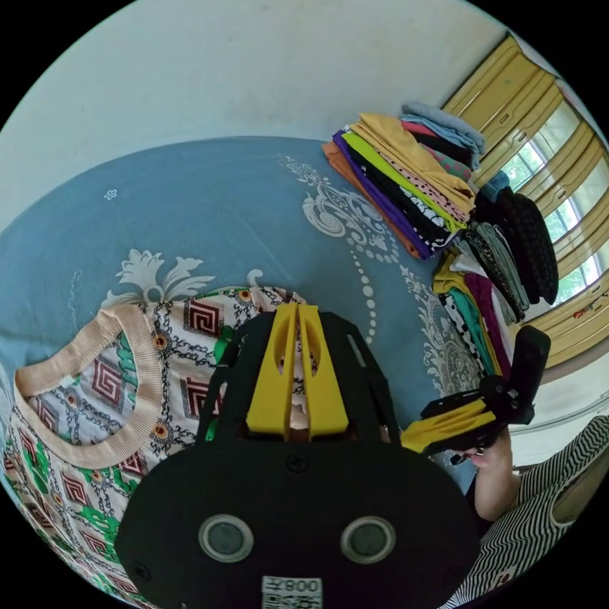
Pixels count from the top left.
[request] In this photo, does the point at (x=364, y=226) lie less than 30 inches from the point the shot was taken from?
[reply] yep
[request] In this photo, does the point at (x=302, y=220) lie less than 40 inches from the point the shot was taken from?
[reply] yep
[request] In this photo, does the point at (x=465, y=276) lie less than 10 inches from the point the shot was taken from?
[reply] nope
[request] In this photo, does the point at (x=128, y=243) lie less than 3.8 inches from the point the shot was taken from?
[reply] nope
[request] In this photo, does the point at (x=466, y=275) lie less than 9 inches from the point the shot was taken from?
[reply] nope
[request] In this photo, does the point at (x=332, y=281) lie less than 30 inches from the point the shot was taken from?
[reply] yep
